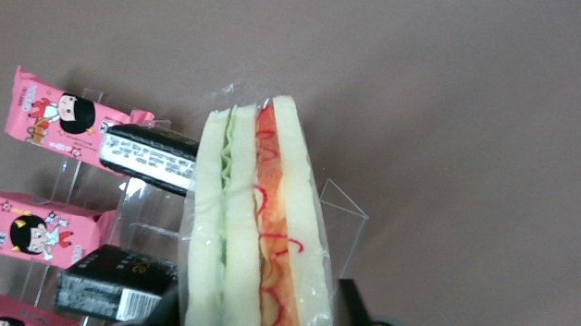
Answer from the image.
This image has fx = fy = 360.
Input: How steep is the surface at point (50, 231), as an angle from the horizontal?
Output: 2°
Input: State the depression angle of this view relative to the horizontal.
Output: 85°
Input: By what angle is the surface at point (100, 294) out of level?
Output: 4°
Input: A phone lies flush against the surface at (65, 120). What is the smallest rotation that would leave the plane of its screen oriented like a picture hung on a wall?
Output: 87°
